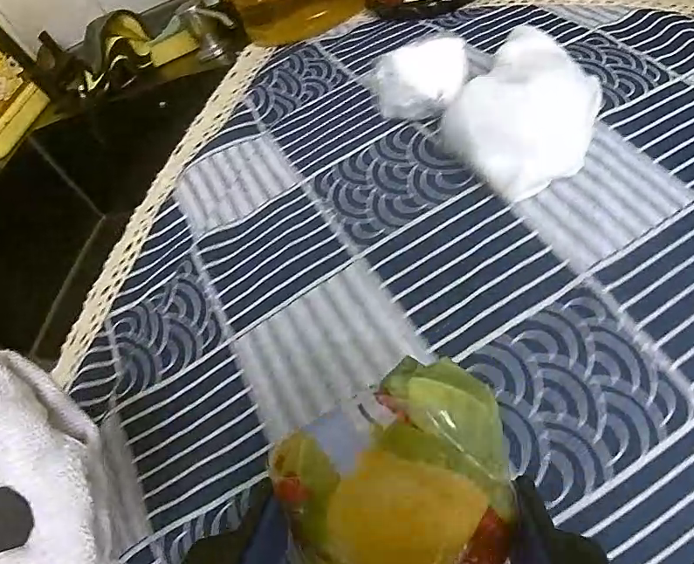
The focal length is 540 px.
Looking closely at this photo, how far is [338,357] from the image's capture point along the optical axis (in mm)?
234

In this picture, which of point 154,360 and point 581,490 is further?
point 154,360

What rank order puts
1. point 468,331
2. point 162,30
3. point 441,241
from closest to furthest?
point 468,331 < point 441,241 < point 162,30

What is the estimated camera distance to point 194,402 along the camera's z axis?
249 millimetres

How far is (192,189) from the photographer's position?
349 millimetres

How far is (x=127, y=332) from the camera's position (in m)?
0.296

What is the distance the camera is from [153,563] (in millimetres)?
206

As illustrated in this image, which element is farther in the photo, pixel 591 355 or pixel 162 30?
pixel 162 30

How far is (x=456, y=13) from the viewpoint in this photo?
0.381 m

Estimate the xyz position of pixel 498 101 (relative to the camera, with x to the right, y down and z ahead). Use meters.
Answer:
(0.069, -0.086, 0.237)

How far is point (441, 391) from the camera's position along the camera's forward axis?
9.6 centimetres

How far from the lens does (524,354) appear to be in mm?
202

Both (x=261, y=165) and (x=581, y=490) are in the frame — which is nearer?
(x=581, y=490)

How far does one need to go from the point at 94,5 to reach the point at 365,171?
56.4 centimetres

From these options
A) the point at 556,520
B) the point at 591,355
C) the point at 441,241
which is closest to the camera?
the point at 556,520

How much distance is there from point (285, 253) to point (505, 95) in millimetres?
137

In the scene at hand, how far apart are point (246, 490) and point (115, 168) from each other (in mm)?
571

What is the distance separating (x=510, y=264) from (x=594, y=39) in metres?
0.197

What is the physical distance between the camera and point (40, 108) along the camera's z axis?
66.4 centimetres

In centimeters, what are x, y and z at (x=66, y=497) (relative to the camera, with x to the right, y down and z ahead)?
(-8.1, 5.7, 13.0)

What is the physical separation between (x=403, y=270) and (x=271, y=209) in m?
0.099

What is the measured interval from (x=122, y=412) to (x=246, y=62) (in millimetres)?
320

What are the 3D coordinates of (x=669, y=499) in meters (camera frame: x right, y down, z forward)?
(0.110, 0.071, 0.149)
